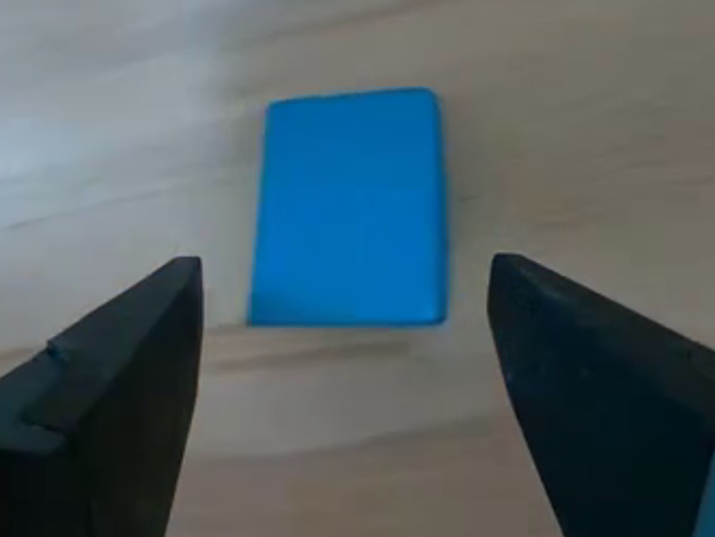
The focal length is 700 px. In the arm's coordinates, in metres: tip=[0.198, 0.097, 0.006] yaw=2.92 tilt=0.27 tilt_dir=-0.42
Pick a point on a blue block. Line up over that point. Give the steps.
Blue block: pixel (349, 208)
Going straight down, the gripper lands at: (355, 292)
Error right in the image: about -0.002 m
Error up in the image: about 0.012 m
Image right, in the arm's axes = (cos(yaw), sin(yaw)) = (cos(2.92), sin(2.92)) = (-0.976, 0.220)
Image up, in the arm's axes = (-sin(yaw), cos(yaw)) = (-0.220, -0.976)
Move = error right * image right + error up * image up = -0.002 * (-0.976, 0.220) + 0.012 * (-0.220, -0.976) = (-0.001, -0.012) m
New position = tip + move = (0.198, 0.097) + (-0.001, -0.012) = (0.197, 0.085) m
Length of the move = sqrt((-0.001)^2 + (-0.012)^2) = 0.012 m
Lined up before moving (within 0.02 m)? 0.012 < 0.02, so yes
